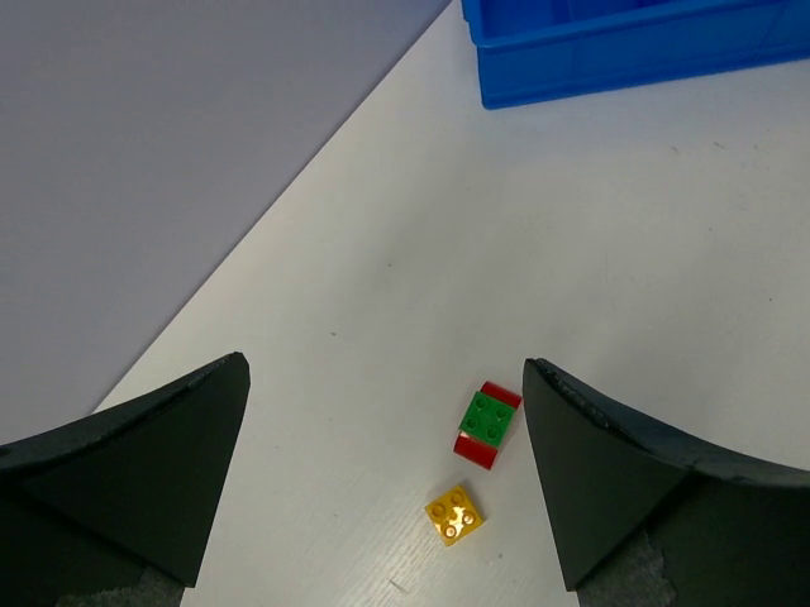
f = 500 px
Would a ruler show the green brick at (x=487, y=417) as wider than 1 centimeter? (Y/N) Y
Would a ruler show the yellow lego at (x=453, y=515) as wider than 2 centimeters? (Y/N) Y
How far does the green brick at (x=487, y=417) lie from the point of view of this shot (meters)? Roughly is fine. About 0.36 meters.
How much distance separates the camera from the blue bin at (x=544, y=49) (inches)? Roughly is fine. Looks like 17 inches.
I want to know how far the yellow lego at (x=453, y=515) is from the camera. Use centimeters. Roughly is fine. I'd say 36 centimeters.
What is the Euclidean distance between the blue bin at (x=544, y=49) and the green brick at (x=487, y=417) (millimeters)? About 319 millimeters apart.
